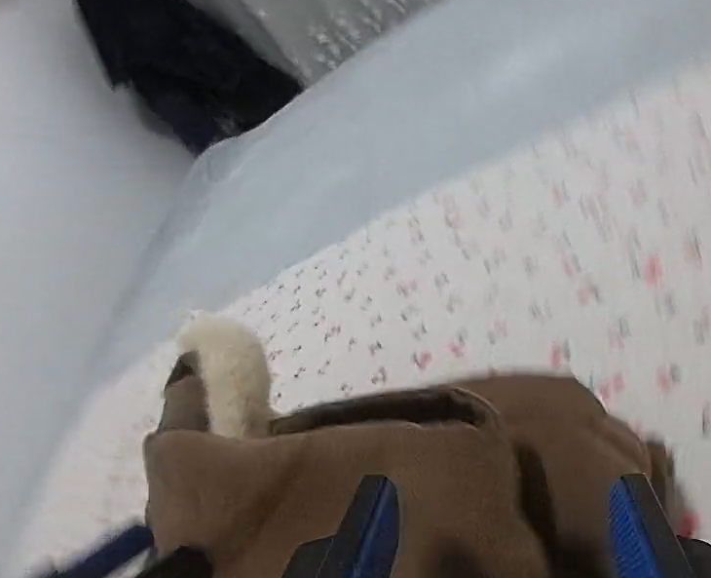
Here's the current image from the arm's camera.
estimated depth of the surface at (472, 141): 508 millimetres.
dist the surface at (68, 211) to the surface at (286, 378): 1858 millimetres.
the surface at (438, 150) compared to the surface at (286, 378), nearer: The surface at (286, 378).
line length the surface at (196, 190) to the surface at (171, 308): 688 millimetres.
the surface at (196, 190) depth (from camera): 1482 millimetres.
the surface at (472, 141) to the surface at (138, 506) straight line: 444 millimetres.
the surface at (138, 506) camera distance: 507 millimetres.
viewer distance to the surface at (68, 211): 1986 millimetres.
